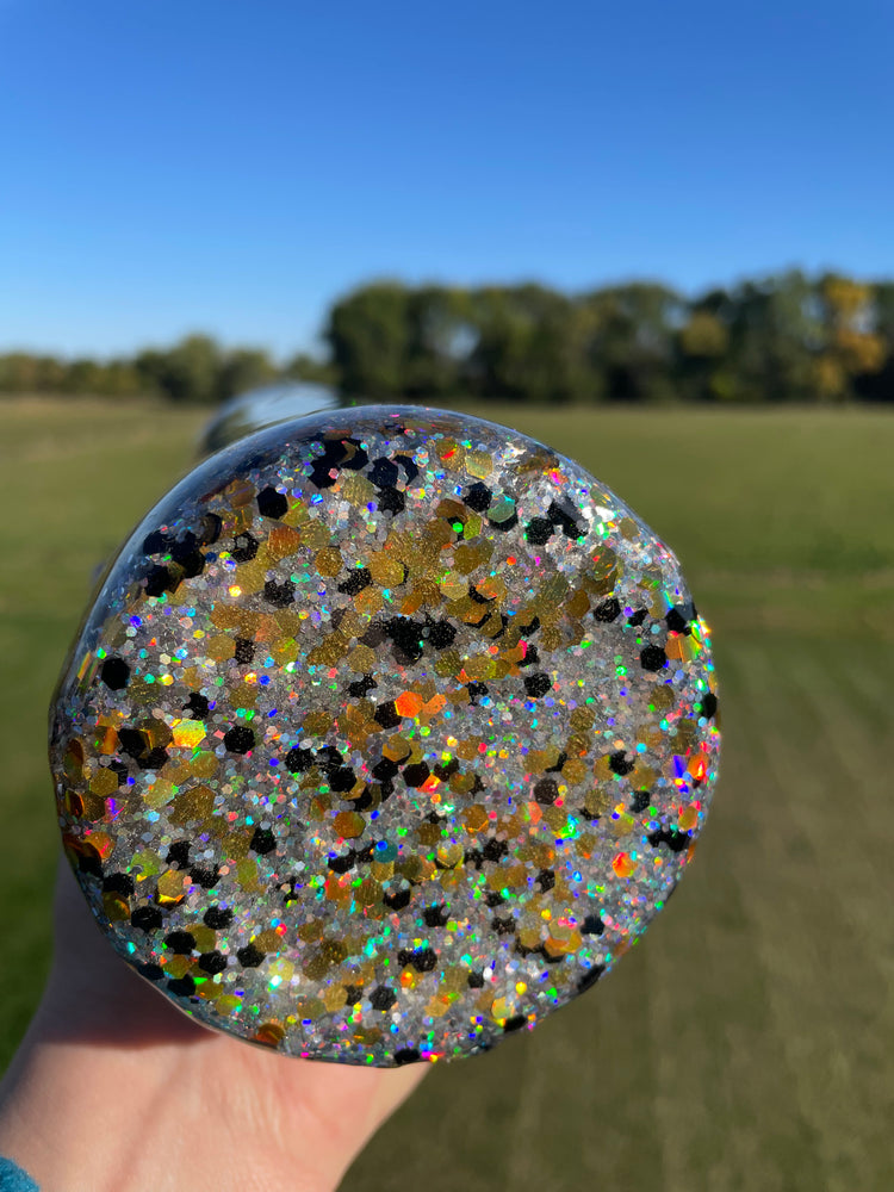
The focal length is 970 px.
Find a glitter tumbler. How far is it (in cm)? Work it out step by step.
Pixel: (384, 736)
Edge pixels: (112, 945), (651, 531)
Size in pixels = sqrt((651 - 112)^2 + (945 - 531)^2) = 680 px
True size ≈ 7.3 cm
Depth = focal length * true size / size in pixels = 970 * 7.3 / 680 = 10.4 cm
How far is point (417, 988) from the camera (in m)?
0.10
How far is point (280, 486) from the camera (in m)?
0.10
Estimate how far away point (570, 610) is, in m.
0.10
